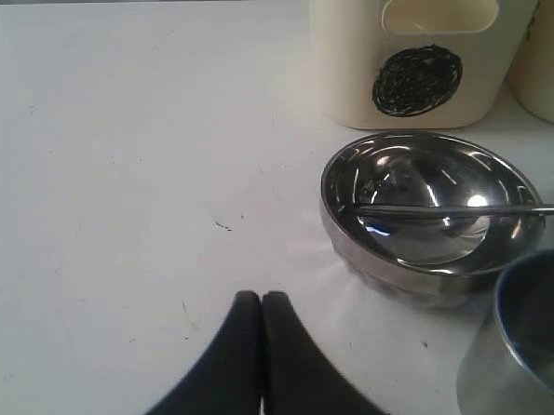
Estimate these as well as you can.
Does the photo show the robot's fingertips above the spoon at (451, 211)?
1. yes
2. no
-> 2.
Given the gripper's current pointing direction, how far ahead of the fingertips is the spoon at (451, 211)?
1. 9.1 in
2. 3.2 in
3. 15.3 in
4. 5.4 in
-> 4.
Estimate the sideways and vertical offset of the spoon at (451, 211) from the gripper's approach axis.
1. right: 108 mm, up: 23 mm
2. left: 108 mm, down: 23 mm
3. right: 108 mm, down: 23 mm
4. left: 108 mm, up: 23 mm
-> 3.
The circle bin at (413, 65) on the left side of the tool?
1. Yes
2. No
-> 2.
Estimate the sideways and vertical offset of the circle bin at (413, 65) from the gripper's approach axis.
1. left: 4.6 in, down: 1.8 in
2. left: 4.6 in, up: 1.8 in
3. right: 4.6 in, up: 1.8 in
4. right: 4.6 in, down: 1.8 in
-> 3.
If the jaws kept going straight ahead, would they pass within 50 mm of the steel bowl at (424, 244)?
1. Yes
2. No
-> 2.
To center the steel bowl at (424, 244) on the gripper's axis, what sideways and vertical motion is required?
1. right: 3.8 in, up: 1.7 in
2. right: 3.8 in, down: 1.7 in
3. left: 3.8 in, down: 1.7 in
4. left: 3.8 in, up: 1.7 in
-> 2.
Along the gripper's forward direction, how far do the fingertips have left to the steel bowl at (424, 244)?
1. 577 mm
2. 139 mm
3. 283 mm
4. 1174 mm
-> 2.
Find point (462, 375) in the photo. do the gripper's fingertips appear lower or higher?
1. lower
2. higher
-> 2.
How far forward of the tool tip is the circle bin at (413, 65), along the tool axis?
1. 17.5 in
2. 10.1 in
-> 2.
